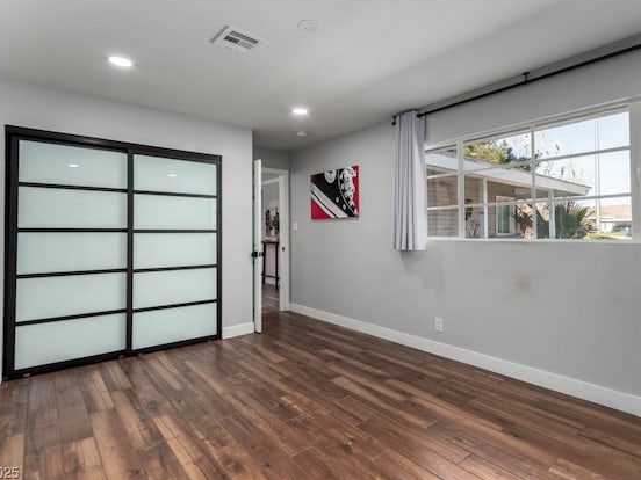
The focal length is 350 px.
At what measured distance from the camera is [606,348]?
2539mm

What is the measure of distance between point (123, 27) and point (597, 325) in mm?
3975

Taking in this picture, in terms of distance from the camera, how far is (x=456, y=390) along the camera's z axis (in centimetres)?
280

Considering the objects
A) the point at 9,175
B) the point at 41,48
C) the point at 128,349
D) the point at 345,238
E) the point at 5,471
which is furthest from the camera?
the point at 345,238

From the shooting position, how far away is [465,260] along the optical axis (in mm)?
3418

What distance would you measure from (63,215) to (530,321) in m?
4.36

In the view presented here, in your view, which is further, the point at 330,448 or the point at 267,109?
the point at 267,109

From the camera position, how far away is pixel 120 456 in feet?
6.54

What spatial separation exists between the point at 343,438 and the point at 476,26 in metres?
2.79

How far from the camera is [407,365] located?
3334mm

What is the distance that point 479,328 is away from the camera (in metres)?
3.31

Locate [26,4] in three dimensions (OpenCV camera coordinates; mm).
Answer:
(-1751, -1407, 2086)

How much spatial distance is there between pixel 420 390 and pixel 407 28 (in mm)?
2694

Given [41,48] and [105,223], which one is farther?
[105,223]

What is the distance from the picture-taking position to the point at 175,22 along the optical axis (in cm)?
226

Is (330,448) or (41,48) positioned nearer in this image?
(330,448)

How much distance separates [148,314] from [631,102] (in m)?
4.69

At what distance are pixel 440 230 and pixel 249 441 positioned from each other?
2699 mm

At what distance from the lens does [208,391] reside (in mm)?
2814

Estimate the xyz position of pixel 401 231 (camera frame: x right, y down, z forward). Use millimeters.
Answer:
(903, -96, 3845)

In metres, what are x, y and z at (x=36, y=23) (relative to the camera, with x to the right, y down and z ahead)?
(-1.84, -1.41, 2.28)

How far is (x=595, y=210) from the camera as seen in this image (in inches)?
104

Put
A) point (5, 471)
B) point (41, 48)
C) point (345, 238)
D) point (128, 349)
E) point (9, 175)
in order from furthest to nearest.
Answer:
1. point (345, 238)
2. point (128, 349)
3. point (9, 175)
4. point (41, 48)
5. point (5, 471)
